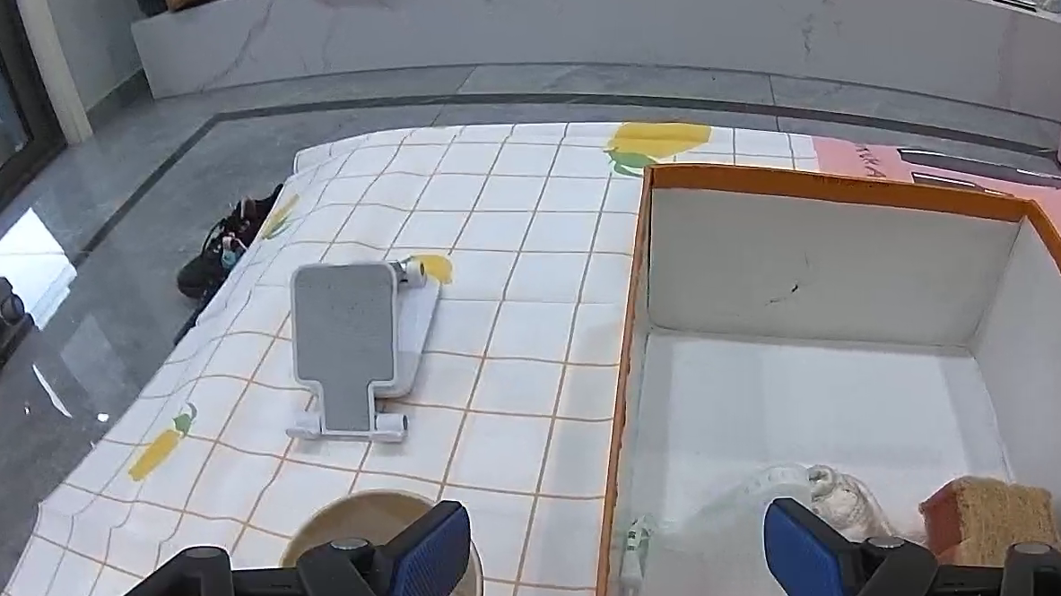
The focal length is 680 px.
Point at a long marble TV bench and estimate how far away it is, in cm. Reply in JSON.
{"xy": [614, 5], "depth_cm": 152.9}
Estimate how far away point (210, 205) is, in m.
1.291
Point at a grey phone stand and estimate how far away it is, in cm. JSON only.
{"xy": [348, 347], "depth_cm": 33.4}
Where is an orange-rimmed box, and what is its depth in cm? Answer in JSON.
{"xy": [824, 186], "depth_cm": 31.6}
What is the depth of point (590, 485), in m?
0.323
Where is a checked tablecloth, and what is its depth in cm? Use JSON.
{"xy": [507, 220], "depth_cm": 47.1}
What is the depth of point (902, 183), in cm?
31.0
